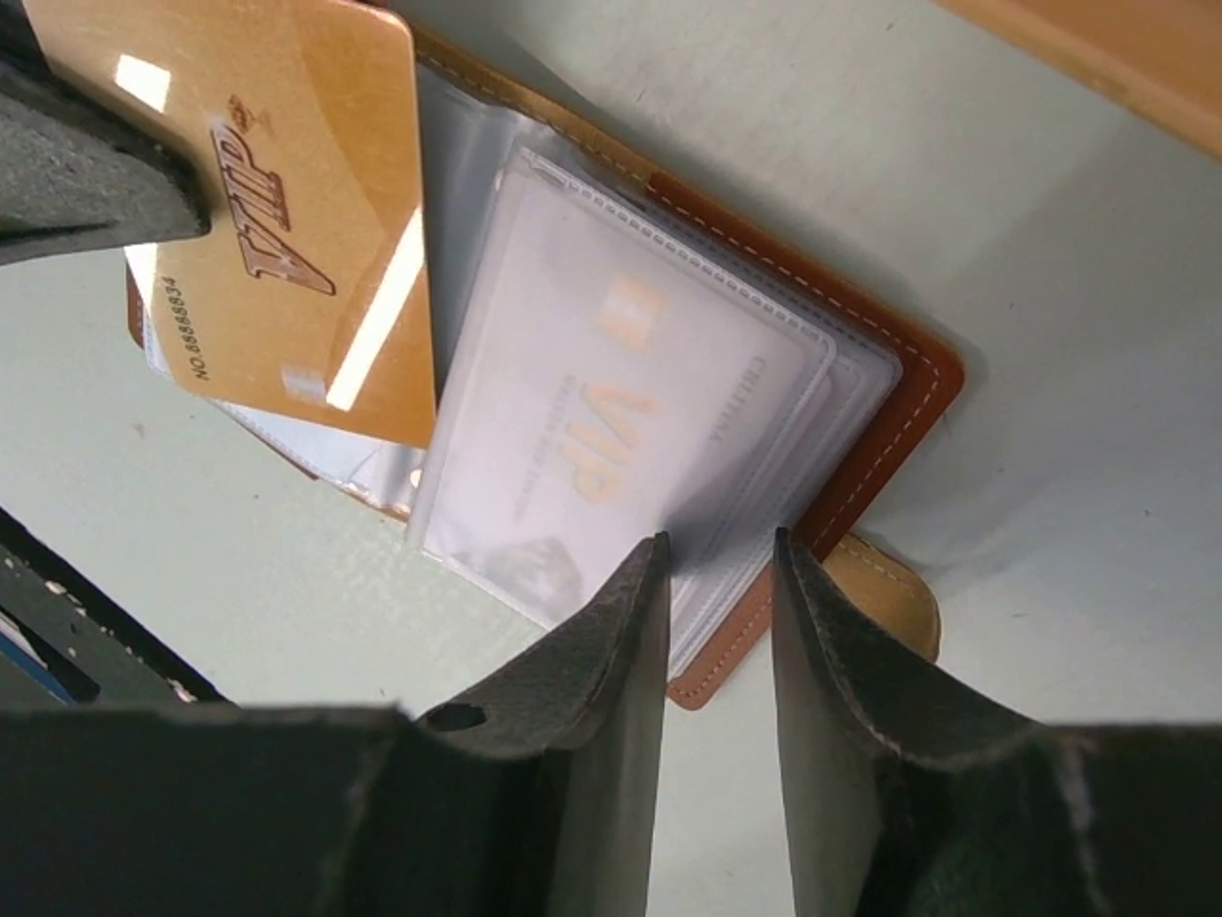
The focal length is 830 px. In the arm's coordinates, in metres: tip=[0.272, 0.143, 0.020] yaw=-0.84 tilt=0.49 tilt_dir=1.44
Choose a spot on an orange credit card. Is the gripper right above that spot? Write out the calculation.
Orange credit card: at (268, 81)
Going straight down, the gripper lands at: (720, 552)
Gap right in the picture ≈ -0.062 m
Gap up in the picture ≈ 0.077 m
Picture right, in the arm's axes = (cos(yaw), sin(yaw)) = (cos(-0.84), sin(-0.84)) = (0.667, -0.745)
Picture up, in the arm's axes = (-sin(yaw), cos(yaw)) = (0.745, 0.667)
Move = gap right × picture right + gap up × picture up = -0.062 × (0.667, -0.745) + 0.077 × (0.745, 0.667) = (0.016, 0.098) m
New position = tip + move = (0.272, 0.143) + (0.016, 0.098) = (0.288, 0.241) m
Length of the move = √(0.016² + 0.098²) = 0.099 m
Lined up (within 0.02 m)? 0.099 ≥ 0.02, so no
